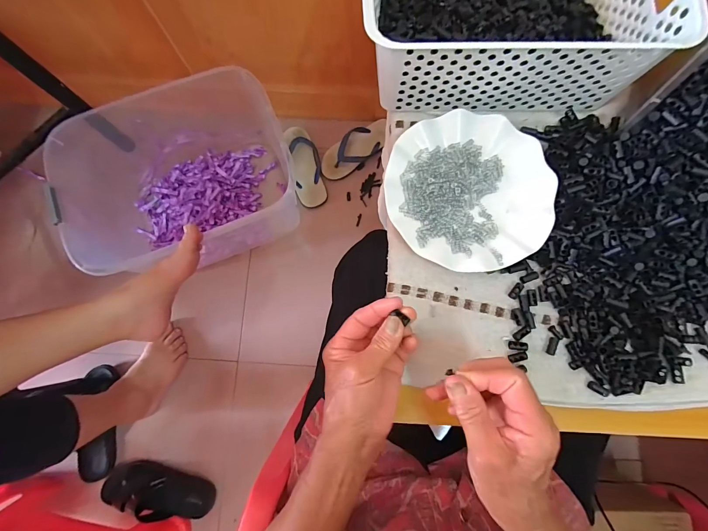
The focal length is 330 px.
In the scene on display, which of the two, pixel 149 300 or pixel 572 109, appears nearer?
pixel 572 109

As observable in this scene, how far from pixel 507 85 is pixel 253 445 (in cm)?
90.1

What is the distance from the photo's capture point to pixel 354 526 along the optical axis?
1.097 feet

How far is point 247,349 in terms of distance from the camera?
0.860 meters

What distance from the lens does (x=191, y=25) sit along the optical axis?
66.7 cm

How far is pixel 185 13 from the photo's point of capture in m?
0.639

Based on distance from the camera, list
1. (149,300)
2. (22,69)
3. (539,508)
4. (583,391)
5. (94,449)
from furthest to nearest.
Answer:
(94,449) > (22,69) > (149,300) > (583,391) > (539,508)

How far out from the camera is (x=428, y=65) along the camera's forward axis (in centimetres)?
32.8

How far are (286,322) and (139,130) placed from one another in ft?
2.157

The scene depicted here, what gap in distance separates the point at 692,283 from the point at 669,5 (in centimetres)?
27.8

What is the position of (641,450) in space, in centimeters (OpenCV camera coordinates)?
(68.3, 43.9, 78.9)

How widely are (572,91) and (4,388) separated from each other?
78.4 centimetres

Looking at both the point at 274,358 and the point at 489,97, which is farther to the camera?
the point at 274,358

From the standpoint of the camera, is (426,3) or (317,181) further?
(317,181)

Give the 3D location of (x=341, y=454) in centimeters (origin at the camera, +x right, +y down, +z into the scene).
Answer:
(-1.0, 16.1, 28.2)

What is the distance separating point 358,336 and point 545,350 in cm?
20.6

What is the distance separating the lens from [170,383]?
31.61 inches

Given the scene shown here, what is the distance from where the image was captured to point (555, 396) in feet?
1.155

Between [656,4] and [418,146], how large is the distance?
0.274 meters

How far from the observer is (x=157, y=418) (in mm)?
793

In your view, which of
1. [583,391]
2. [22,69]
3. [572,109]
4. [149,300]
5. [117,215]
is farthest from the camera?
[117,215]

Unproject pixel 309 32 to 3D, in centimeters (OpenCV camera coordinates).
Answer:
(-9.1, -47.8, 68.1)

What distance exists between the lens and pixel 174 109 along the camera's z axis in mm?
891
